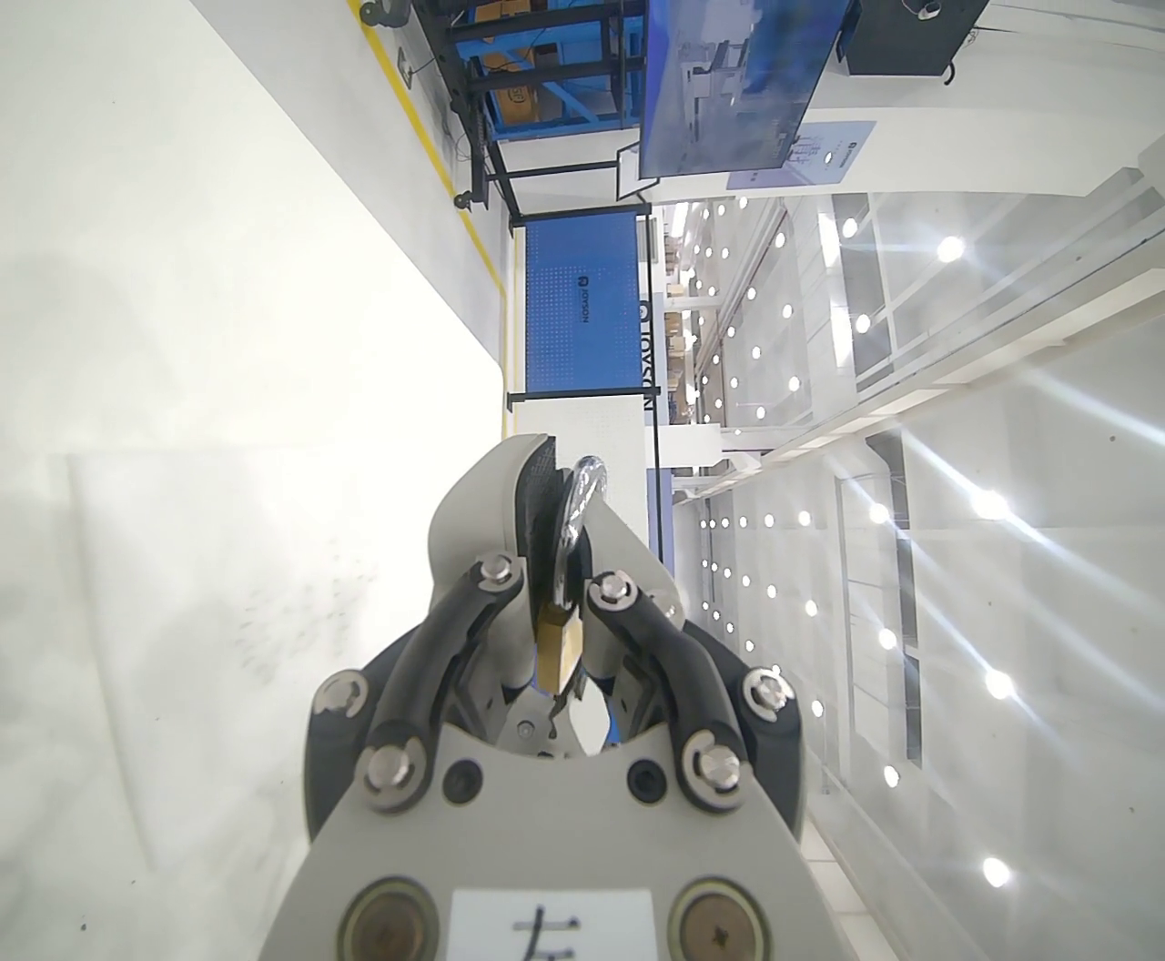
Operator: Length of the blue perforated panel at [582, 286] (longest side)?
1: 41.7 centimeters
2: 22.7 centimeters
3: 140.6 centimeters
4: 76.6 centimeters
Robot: 3
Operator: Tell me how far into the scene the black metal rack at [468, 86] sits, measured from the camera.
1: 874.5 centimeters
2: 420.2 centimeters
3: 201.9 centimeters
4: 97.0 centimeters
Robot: 3
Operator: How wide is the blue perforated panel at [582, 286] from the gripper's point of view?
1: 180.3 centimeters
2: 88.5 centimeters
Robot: 2
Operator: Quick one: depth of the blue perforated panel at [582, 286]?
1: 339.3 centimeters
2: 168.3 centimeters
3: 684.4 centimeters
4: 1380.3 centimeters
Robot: 1
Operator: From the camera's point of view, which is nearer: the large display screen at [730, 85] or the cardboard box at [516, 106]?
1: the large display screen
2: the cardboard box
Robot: 1
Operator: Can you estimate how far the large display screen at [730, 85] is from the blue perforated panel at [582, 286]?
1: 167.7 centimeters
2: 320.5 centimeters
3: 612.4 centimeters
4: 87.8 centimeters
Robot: 1
